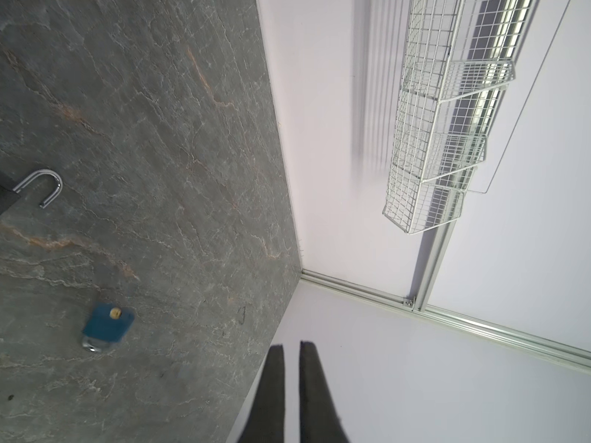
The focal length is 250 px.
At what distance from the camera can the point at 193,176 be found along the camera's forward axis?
0.36m

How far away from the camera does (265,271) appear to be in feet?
2.09

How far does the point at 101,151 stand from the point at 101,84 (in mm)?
61

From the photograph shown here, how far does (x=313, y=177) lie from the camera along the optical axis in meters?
0.66

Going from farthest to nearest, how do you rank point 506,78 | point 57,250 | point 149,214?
point 506,78 → point 149,214 → point 57,250

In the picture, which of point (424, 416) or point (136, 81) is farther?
point (424, 416)

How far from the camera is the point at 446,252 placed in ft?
2.12

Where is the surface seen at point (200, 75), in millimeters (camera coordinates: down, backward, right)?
(-194, -345, -136)

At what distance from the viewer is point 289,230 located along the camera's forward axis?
2.418 feet

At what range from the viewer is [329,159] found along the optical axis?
24.20 inches

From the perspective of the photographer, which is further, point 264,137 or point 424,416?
point 424,416

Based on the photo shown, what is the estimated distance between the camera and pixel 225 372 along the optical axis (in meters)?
0.54

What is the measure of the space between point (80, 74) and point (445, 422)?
914mm

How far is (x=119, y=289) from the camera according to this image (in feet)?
0.95

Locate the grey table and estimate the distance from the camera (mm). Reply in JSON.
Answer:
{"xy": [141, 114], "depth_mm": 278}

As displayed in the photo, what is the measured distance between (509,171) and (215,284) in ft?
1.89

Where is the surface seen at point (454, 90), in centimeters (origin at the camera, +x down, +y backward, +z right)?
(-20.8, -43.2, 26.9)

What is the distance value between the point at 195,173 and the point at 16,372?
26.6cm
